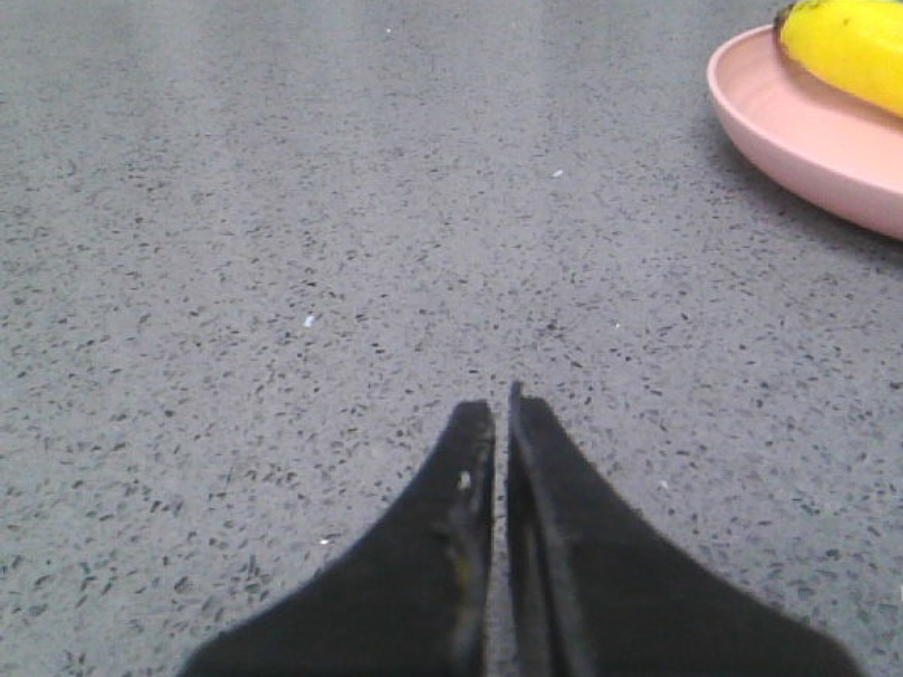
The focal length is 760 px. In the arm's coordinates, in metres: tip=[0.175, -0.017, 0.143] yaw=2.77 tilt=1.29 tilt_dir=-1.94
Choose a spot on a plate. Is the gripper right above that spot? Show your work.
Plate: at (837, 149)
Spot straight below the gripper: (486, 628)
Gap right in the image ≈ 0.132 m
Gap up in the image ≈ 0.194 m
Image right, in the arm's axes = (cos(yaw), sin(yaw)) = (cos(2.77), sin(2.77)) = (-0.932, 0.363)
Image up, in the arm's axes = (-sin(yaw), cos(yaw)) = (-0.363, -0.932)
Move = gap right × image right + gap up × image up = 0.132 × (-0.932, 0.363) + 0.194 × (-0.363, -0.932) = (-0.193, -0.133) m
New position = tip + move = (0.175, -0.017) + (-0.193, -0.133) = (-0.018, -0.150) m
Distance to move = √((-0.193)² + (-0.133)²) = 0.234 m
Lined up (within 0.02 m)? 0.234 ≥ 0.02, so no
